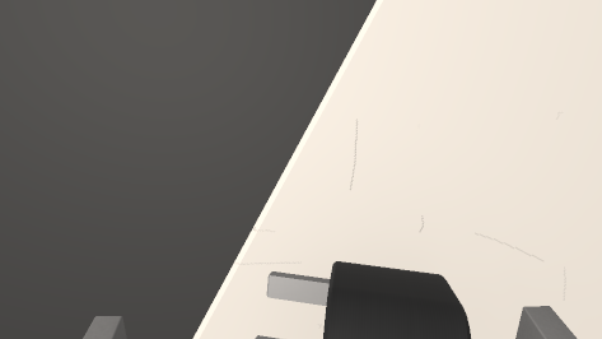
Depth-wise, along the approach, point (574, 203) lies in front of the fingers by 2.1 cm.
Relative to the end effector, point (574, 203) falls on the right.
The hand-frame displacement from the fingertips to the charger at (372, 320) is 0.9 cm to the right, 1.7 cm up and 1.4 cm back.
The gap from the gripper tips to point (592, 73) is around 10.4 cm.
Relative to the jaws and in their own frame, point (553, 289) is 6.7 cm to the right, 0.1 cm up and 1.2 cm forward.
